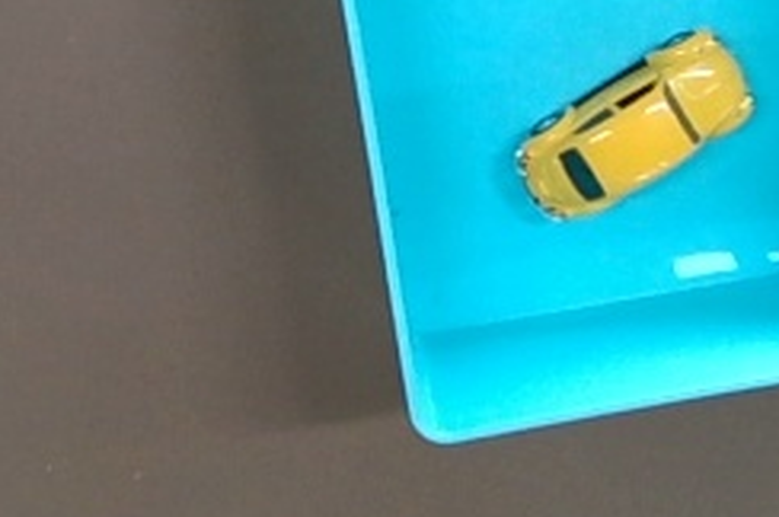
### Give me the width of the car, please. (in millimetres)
~47 millimetres.

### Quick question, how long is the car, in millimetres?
~106 millimetres.

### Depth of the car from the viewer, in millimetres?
~531 millimetres.

